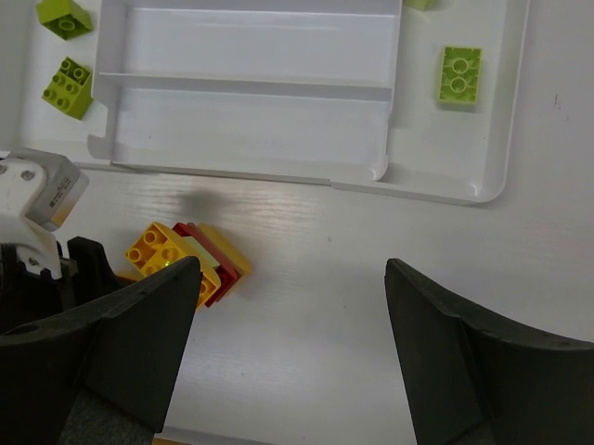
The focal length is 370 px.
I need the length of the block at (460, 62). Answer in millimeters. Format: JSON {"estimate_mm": 48}
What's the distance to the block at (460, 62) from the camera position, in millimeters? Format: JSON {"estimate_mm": 304}
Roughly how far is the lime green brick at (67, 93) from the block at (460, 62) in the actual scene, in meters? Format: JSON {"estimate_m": 0.358}
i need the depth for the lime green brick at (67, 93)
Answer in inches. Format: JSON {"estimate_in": 13.4}
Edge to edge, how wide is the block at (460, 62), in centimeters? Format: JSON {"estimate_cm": 3.2}
